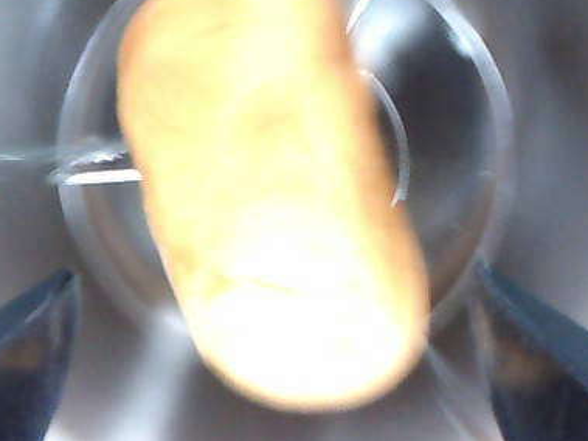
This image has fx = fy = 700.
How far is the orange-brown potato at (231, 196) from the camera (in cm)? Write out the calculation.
True span ≈ 4.7 cm
Opposite edges: (147, 223), (384, 149)
Apparent span = √((384 − 147)² + (223 − 149)²) = 248 px
Distance = focal length × true span / apparent span = 700 × 4.7 / 248 = 13.3 cm
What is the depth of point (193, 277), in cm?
13.1
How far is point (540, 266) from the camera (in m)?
0.19
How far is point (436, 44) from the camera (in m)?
0.20
